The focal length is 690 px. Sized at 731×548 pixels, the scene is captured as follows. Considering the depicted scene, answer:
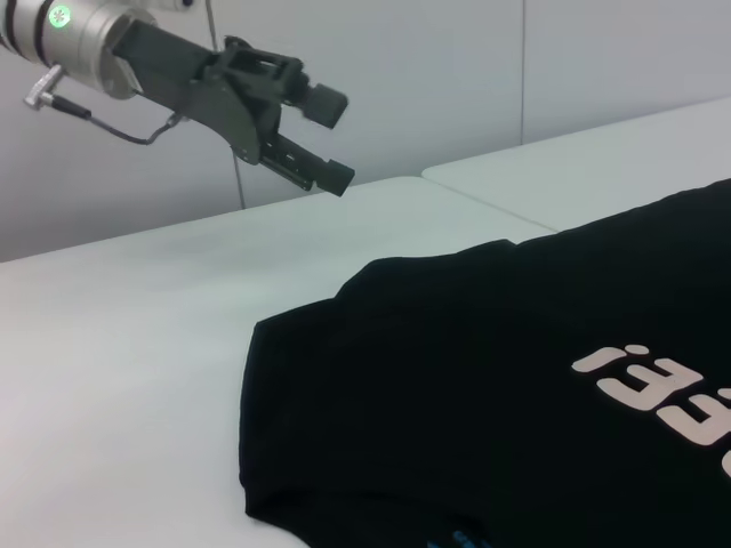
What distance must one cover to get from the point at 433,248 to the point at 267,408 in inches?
10.24

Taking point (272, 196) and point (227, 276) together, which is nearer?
point (227, 276)

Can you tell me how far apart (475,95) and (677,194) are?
0.32 m

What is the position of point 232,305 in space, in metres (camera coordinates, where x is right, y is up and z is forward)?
(-0.109, -0.023, 0.539)

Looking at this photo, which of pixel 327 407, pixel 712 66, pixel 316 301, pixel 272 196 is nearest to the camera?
pixel 327 407

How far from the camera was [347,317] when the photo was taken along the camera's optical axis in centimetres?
48.6

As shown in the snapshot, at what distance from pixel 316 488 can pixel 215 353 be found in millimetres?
167

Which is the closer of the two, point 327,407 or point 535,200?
point 327,407

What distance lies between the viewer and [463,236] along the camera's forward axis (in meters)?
0.63

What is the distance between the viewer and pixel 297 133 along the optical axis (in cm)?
82.0

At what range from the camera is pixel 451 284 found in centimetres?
52.2

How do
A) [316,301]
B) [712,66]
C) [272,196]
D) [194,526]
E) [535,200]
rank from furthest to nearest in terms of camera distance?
[712,66]
[272,196]
[535,200]
[316,301]
[194,526]

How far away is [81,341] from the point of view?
0.50m

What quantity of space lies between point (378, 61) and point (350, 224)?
249 mm

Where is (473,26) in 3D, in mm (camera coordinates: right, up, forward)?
(124, 306, 856)

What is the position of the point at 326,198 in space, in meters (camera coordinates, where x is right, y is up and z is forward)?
(-0.052, 0.087, 0.771)

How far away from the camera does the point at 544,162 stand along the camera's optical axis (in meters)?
0.82

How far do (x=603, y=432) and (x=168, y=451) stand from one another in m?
0.23

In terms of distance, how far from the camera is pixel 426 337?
0.46m

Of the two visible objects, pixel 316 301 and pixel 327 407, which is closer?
pixel 327 407

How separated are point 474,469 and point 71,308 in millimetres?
368

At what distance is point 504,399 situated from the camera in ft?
1.28

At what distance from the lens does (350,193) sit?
0.78m
